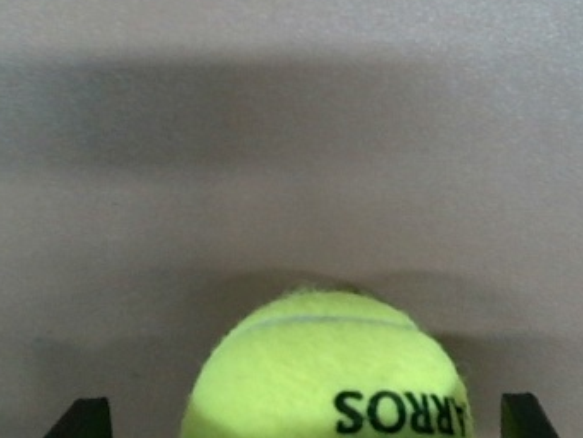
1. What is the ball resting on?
A plain greyish-brown surface
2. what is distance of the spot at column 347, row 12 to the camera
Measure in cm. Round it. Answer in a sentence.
The spot at column 347, row 12 has a depth from the camera of 16 centimeters.
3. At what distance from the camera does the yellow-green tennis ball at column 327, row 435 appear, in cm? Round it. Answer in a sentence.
Along the camera's viewing axis, the yellow-green tennis ball at column 327, row 435 is 13 centimeters out.
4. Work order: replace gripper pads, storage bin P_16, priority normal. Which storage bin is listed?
The storage bin listed is P_16.
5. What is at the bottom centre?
A yellow-green tennis ball
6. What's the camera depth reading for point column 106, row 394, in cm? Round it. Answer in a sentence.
The image puts point column 106, row 394 at a depth of 19 centimeters.
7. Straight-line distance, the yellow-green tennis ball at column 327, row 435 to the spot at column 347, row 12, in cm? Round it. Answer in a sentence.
Measured in 3D, the distance from the yellow-green tennis ball at column 327, row 435 to the spot at column 347, row 12 is 10 centimeters.
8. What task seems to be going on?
The gripper seems to be positioned to pick up a tennis ball.
